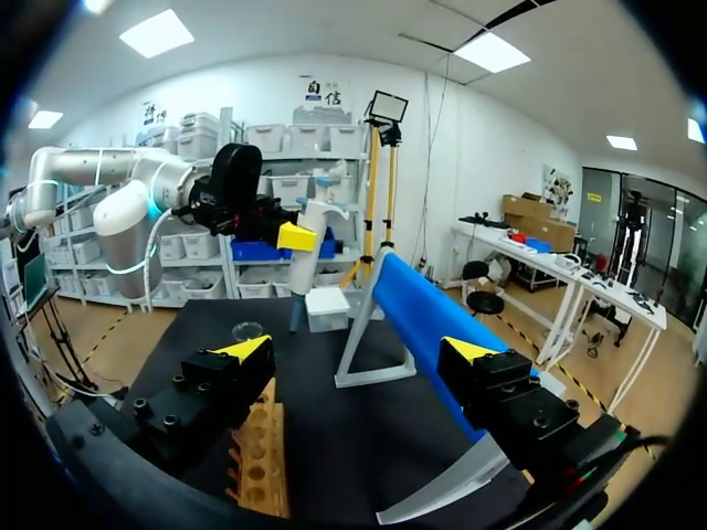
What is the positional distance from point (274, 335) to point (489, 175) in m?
3.18

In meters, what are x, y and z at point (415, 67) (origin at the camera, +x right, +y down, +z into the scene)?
(0.672, -2.226, 1.993)

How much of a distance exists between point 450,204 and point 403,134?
101.1 cm

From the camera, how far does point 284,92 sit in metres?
1.84

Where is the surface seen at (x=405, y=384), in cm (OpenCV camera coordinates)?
(9.4, 25.1, 40.6)

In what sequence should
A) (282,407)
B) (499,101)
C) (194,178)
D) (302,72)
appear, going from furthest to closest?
(499,101) → (302,72) → (282,407) → (194,178)

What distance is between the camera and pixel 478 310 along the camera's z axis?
4.928 feet

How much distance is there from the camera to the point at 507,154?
2623 mm

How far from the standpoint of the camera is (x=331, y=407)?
350 mm

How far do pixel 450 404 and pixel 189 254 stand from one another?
2.15m

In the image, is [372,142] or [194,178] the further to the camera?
[372,142]

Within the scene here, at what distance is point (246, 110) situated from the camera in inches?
71.21

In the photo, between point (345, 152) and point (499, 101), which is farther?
point (499, 101)

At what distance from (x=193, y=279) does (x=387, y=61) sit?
3029 mm

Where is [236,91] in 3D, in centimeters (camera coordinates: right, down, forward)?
(-125.5, -172.5, 170.1)

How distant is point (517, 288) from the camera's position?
2.56m

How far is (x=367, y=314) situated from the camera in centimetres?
35.9

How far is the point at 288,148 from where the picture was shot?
1661mm

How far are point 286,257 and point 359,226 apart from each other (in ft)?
2.80

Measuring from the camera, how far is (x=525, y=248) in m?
1.51

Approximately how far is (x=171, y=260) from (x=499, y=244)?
9.421 feet

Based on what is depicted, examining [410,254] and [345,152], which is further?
[410,254]

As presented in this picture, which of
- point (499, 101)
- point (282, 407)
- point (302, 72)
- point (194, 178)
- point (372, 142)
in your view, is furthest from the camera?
point (499, 101)
